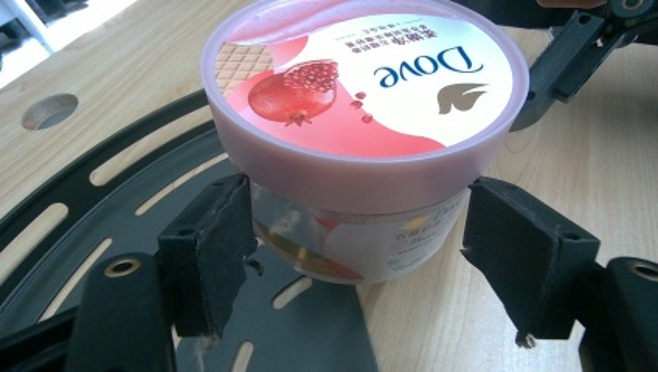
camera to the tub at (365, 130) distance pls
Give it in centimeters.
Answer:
approx. 7.5 cm
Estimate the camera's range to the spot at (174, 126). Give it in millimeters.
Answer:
approx. 266 mm
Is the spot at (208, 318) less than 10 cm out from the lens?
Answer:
yes
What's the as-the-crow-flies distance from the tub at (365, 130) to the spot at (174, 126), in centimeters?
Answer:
approx. 23.5 cm
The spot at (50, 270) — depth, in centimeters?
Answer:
approx. 20.8 cm
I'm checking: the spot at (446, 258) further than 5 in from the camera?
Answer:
yes
